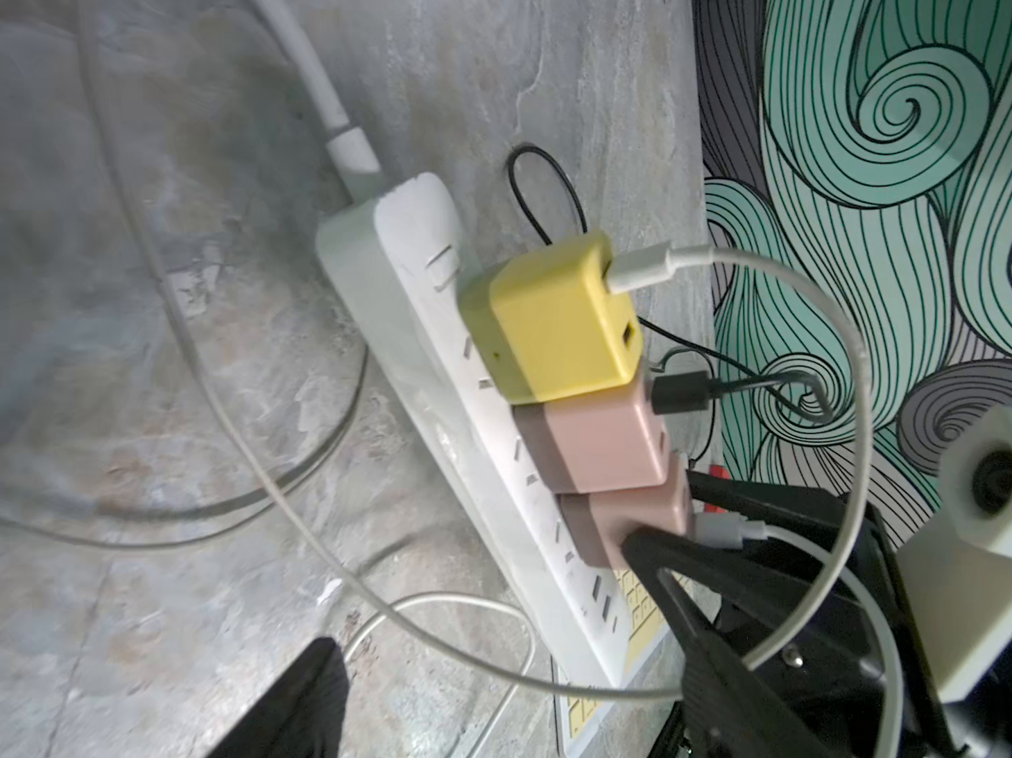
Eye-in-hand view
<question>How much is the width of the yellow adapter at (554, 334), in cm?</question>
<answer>4.9cm</answer>
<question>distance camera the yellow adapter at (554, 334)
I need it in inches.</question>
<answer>5.5in</answer>
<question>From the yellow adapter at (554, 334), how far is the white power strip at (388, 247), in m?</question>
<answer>0.052m</answer>
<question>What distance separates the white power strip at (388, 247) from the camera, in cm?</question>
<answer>12.9cm</answer>
